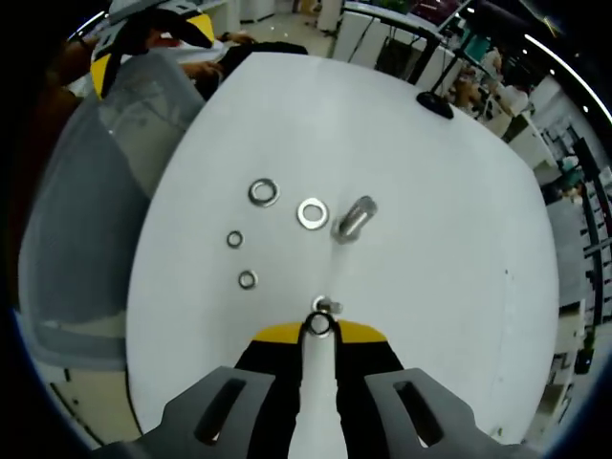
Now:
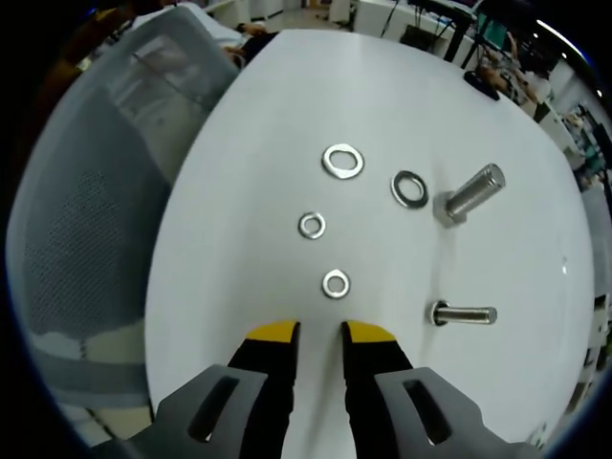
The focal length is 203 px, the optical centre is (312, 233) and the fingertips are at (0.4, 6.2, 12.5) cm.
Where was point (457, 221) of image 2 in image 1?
[350, 239]
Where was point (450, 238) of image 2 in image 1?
[345, 253]
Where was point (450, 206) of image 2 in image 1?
[343, 227]
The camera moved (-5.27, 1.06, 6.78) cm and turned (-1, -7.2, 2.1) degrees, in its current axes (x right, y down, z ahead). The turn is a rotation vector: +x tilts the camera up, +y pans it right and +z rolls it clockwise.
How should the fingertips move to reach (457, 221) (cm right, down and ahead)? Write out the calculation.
Same point in image 1: (350, 239)
Lens distortion: too large to triangulate
Estimated depth ≈ 13.6 cm
Right of the camera ≈ 11.9 cm
Down from the camera ≈ -1.0 cm
Offset = (right, down, depth) - fingertips = (11.9, -1.0, 13.6) - (0.4, 6.2, 12.5) = (11.5, -7.2, 1.1) cm
Between the fingers? no
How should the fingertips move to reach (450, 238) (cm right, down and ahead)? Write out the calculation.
Same point in image 1: (345, 253)
Lens distortion: too large to triangulate
Estimated depth ≈ 14.1 cm
Right of the camera ≈ 11.5 cm
Down from the camera ≈ 0.4 cm
Offset = (right, down, depth) - fingertips = (11.5, 0.4, 14.1) - (0.4, 6.2, 12.5) = (11.1, -5.8, 1.6) cm
Between the fingers? no
